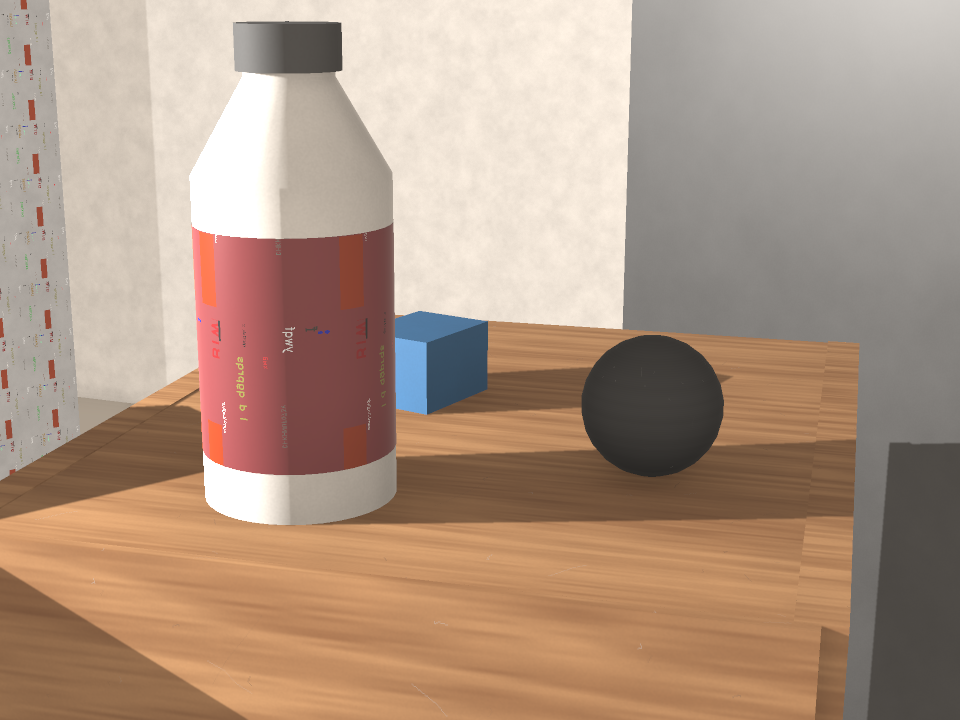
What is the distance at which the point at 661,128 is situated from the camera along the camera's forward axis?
89.1 centimetres

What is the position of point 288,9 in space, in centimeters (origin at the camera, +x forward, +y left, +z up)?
(380.6, 51.3, 93.8)

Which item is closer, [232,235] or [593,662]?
[593,662]

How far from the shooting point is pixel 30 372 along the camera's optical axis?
3.136 meters

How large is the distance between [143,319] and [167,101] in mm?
652

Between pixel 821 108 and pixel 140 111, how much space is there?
3.478 meters

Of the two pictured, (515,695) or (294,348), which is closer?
(515,695)

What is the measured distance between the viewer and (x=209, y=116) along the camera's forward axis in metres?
3.968

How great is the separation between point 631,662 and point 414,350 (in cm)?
18.0

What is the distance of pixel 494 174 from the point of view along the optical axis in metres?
3.714

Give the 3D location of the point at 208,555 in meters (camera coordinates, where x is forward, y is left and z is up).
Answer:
(0.382, 0.073, -0.052)

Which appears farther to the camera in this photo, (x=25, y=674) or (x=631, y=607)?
(x=25, y=674)

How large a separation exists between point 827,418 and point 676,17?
43.2 centimetres

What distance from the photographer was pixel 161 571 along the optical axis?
0.382 meters

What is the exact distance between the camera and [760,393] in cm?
53.4

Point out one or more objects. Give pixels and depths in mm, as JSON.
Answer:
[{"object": "bottle", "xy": [294, 289], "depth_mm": 386}, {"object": "ball", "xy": [652, 405], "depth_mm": 420}]

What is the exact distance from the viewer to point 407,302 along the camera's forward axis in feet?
12.767

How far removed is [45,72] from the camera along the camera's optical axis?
303.4cm
